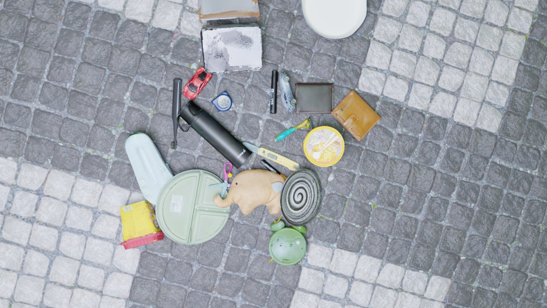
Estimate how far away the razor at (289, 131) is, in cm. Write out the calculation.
Edge pixels: (275, 141), (312, 121)
Actual size across the line of sight ≈ 13.0 cm
Size in the image = √((312 − 275)² + (141 − 121)²) = 42 px
Focal length ≈ 390 px
Distance from the camera = focal length × actual size ÷ size in the image = 390 × 13.0 ÷ 42 = 120.7 cm
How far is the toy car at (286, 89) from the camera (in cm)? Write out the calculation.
Edge pixels: (280, 72), (292, 111)
Actual size across the line of sight ≈ 12.4 cm
Size in the image = √((292 − 280)² + (111 − 72)²) = 41 px
Distance from the camera = focal length × actual size ÷ size in the image = 390 × 12.4 ÷ 41 = 118.0 cm
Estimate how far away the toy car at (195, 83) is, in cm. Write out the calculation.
Edge pixels: (205, 71), (185, 97)
Actual size across the line of sight ≈ 9.9 cm
Size in the image = √((205 − 185)² + (97 − 71)²) = 33 px
Distance from the camera = focal length × actual size ÷ size in the image = 390 × 9.9 ÷ 33 = 117.0 cm
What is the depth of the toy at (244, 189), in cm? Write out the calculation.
Edge pixels: (213, 197), (280, 197)
Actual size across the line of sight ≈ 20.3 cm
Size in the image = 280 − 213 = 67 px
Distance from the camera = focal length × actual size ÷ size in the image = 390 × 20.3 ÷ 67 = 118.2 cm
